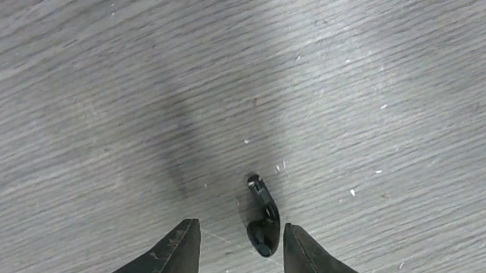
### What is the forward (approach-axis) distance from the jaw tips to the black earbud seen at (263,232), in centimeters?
0.5 cm ahead.

